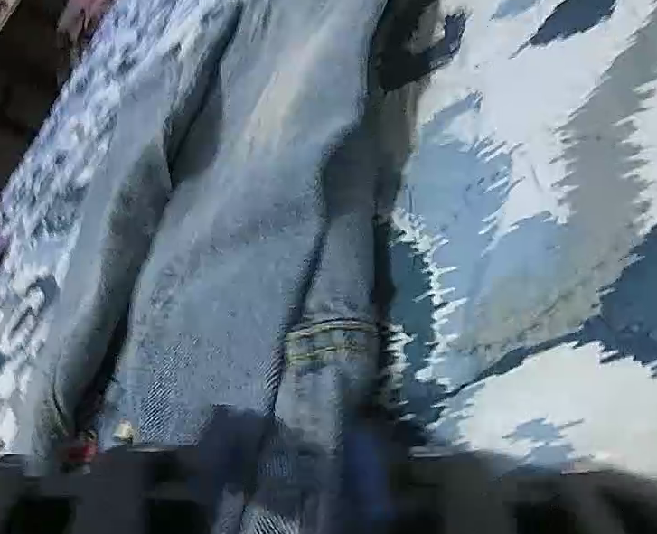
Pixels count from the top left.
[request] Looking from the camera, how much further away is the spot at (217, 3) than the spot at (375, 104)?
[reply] About 247 mm.
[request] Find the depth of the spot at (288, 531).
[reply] Roughly 122 mm.
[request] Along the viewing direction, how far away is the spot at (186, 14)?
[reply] 507 mm or so.
